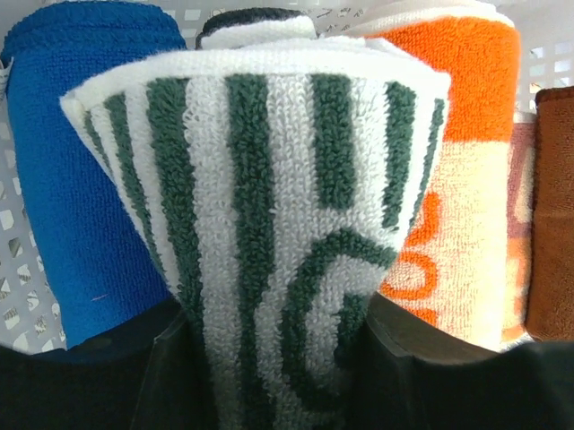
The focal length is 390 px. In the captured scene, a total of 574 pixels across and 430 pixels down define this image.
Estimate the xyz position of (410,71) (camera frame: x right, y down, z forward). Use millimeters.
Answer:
(23, -26, 71)

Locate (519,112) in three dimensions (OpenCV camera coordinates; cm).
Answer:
(13.1, -5.8, 21.7)

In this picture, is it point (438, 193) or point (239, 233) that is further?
point (438, 193)

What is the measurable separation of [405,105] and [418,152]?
11mm

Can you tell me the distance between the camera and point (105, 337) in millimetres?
77

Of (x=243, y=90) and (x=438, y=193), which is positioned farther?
(x=438, y=193)

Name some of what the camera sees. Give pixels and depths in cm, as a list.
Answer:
- striped roll [263, 198]: 7.4 cm

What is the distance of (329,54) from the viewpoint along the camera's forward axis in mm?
66

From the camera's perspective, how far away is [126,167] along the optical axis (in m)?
0.075

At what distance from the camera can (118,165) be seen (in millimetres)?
76

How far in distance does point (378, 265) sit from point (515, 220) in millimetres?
184

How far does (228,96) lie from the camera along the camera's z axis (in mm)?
67

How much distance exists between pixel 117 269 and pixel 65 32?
8.4cm

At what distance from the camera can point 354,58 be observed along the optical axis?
0.067 m

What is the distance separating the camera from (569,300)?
21.7 centimetres

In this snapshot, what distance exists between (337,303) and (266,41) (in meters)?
0.059

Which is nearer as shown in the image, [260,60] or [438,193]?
[260,60]

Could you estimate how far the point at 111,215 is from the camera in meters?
0.134
